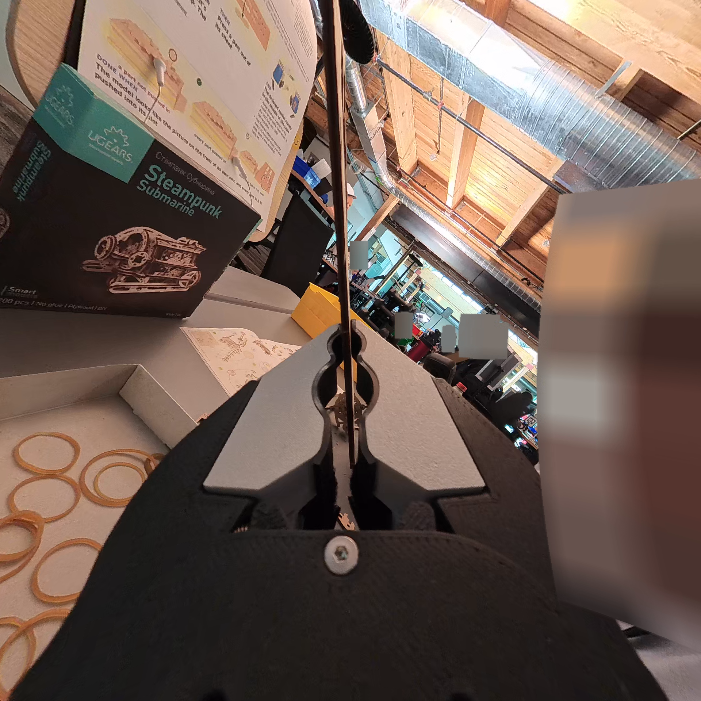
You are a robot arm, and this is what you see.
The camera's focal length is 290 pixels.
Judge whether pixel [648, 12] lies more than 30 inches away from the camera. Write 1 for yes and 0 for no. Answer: 1
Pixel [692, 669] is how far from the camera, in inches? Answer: 8.4 inches.
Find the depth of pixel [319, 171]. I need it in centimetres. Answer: 236.7 centimetres.
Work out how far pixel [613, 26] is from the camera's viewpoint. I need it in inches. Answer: 66.6 inches.
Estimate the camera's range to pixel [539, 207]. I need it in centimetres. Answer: 447.8 centimetres.
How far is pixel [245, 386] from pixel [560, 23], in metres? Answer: 3.928 metres.
